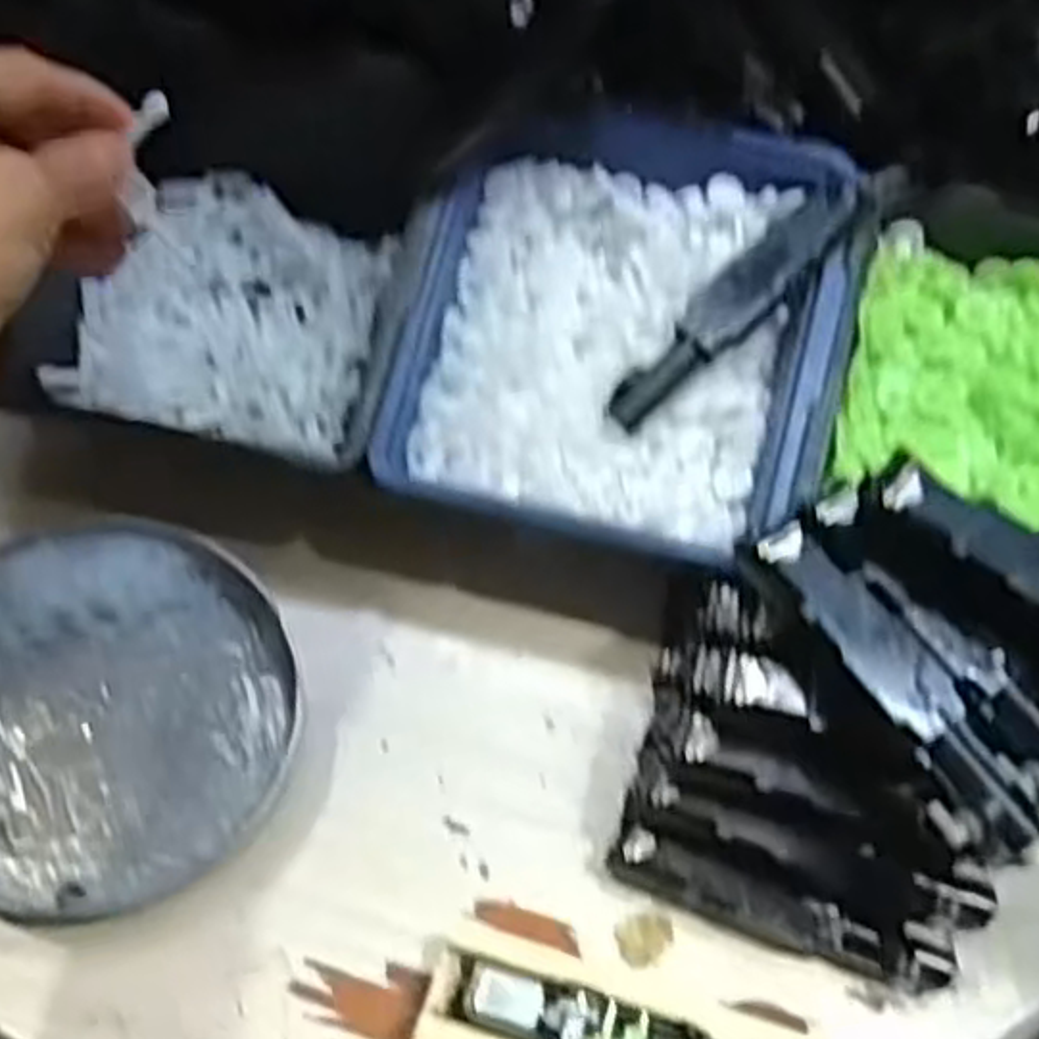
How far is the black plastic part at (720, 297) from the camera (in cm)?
44.7
